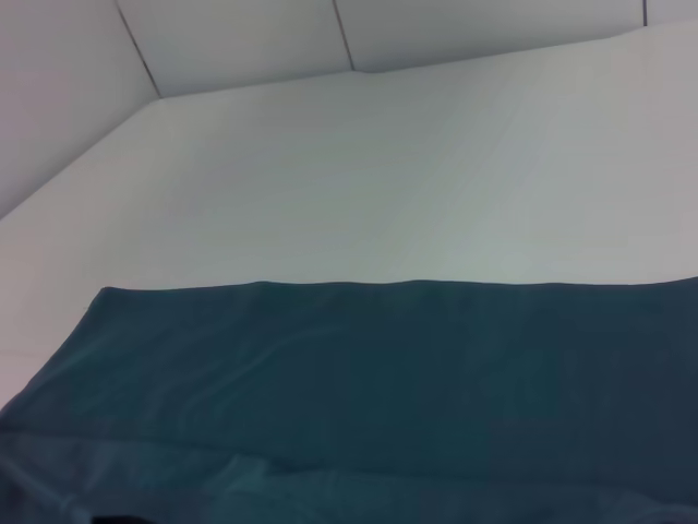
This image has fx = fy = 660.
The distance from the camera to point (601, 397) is 371 mm.
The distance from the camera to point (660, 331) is 398 mm.
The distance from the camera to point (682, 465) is 325 mm.
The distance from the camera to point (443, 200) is 593 mm.
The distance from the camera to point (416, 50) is 858 mm.
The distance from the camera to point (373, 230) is 587 mm.
